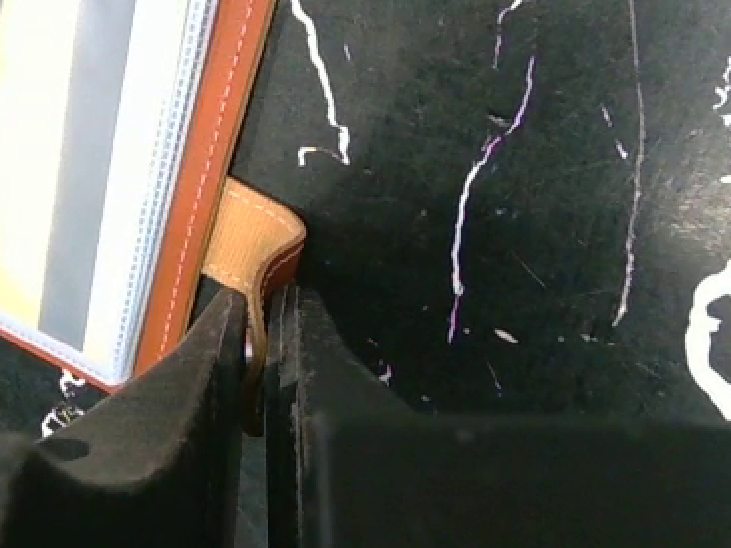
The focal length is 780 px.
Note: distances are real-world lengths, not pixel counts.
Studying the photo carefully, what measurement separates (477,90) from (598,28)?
0.021 m

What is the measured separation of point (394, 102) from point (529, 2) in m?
0.028

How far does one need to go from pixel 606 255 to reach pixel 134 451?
9.1cm

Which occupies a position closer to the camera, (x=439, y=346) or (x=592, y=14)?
(x=592, y=14)

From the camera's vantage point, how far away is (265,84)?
142 millimetres

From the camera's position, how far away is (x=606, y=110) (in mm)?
126

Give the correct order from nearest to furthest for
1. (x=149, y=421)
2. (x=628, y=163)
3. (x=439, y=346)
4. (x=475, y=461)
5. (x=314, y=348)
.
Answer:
(x=475, y=461) → (x=149, y=421) → (x=314, y=348) → (x=628, y=163) → (x=439, y=346)

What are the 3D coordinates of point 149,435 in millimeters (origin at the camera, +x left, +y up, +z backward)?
(21, -16, -77)

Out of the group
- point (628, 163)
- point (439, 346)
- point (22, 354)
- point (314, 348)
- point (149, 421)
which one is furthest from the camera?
point (22, 354)

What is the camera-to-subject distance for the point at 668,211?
0.129 metres

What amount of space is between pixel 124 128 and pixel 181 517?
102mm

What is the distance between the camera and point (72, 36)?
141mm

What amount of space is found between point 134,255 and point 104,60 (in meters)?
0.040

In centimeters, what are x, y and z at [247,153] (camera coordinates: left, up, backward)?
(2.3, 2.3, -14.8)

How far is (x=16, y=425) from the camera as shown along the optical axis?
0.197 metres

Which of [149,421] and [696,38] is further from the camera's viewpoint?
[696,38]

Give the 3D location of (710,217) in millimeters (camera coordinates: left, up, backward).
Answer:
(-55, 9, -128)

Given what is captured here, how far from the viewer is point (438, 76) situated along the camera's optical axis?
0.434ft

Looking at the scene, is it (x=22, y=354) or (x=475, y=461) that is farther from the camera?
(x=22, y=354)

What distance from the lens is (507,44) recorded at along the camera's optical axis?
0.127m

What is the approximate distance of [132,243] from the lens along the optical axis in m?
0.156

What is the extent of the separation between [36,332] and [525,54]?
0.402 ft

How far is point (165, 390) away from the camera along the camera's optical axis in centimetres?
9.2
